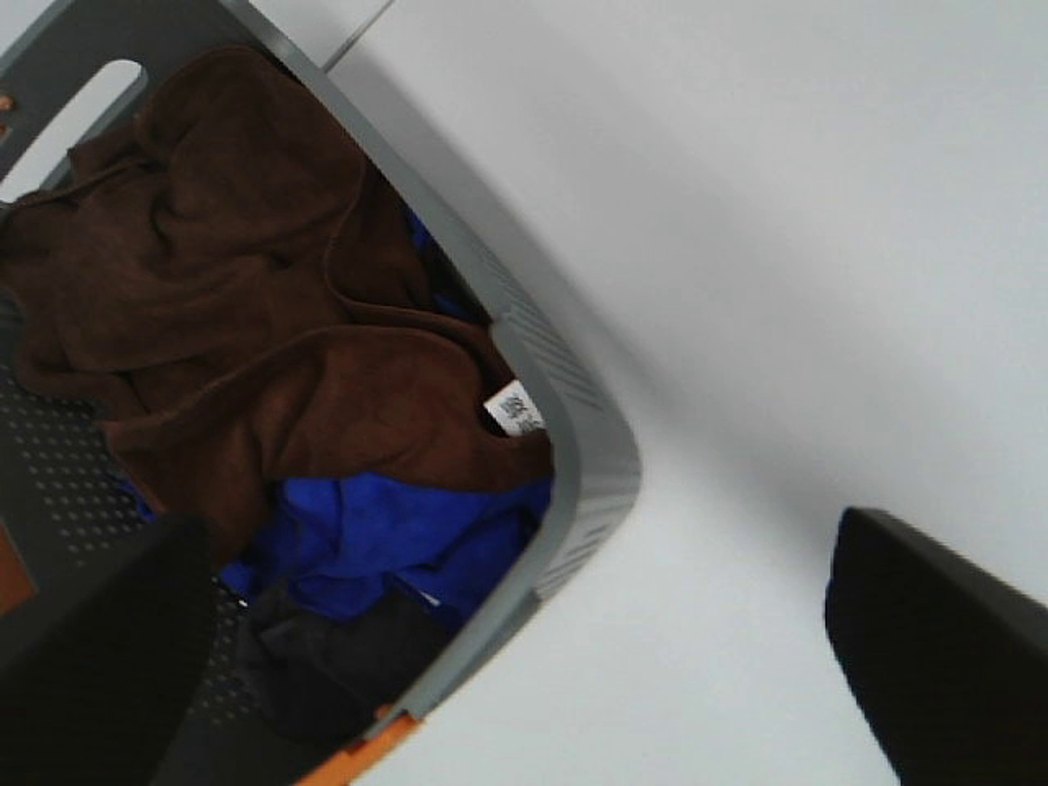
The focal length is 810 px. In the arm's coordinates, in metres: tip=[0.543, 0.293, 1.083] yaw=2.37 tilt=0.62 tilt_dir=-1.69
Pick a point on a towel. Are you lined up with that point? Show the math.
Towel: pixel (248, 313)
Going straight down, the gripper lands at: (756, 489)
Gap right in the image ≈ -0.259 m
Gap up in the image ≈ 0.091 m
Image right, in the arm's axes = (cos(yaw), sin(yaw)) = (cos(2.37), sin(2.37)) = (-0.717, 0.697)
Image up, in the arm's axes = (-sin(yaw), cos(yaw)) = (-0.697, -0.717)
Move = gap right × image right + gap up × image up = -0.259 × (-0.717, 0.697) + 0.091 × (-0.697, -0.717) = (0.122, -0.246) m
Goal = tip + move = (0.543, 0.293) + (0.122, -0.246) = (0.665, 0.047) m
Distance to move = √(0.122² + (-0.246)²) = 0.275 m
Lined up (within 0.02 m)? 0.275 ≥ 0.02, so no
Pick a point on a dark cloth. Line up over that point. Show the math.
Dark cloth: pixel (328, 655)
Going straight down, the gripper lands at: (756, 489)
Gap right in the image ≈ -0.210 m
Gap up in the image ≈ -0.090 m
Image right, in the arm's axes = (cos(yaw), sin(yaw)) = (cos(2.37), sin(2.37)) = (-0.717, 0.697)
Image up, in the arm's axes = (-sin(yaw), cos(yaw)) = (-0.697, -0.717)
Move = gap right × image right + gap up × image up = -0.210 × (-0.717, 0.697) + (-0.090) × (-0.697, -0.717) = (0.213, -0.082) m
Goal = tip + move = (0.543, 0.293) + (0.213, -0.082) = (0.756, 0.211) m
Distance to move = √(0.213² + (-0.082)²) = 0.228 m
Lined up before moving (within 0.02 m)? 0.228 ≥ 0.02, so no
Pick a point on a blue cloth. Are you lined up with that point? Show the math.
Blue cloth: pixel (393, 531)
Going straight down, the gripper lands at: (756, 489)
Gap right in the image ≈ -0.176 m
Gap up in the image ≈ -0.024 m
Image right, in the arm's axes = (cos(yaw), sin(yaw)) = (cos(2.37), sin(2.37)) = (-0.717, 0.697)
Image up, in the arm's axes = (-sin(yaw), cos(yaw)) = (-0.697, -0.717)
Move = gap right × image right + gap up × image up = -0.176 × (-0.717, 0.697) + (-0.024) × (-0.697, -0.717) = (0.143, -0.105) m
Goal = tip + move = (0.543, 0.293) + (0.143, -0.105) = (0.686, 0.188) m
Distance to move = √(0.143² + (-0.105)²) = 0.177 m
Lined up (within 0.02 m)? 0.177 ≥ 0.02, so no
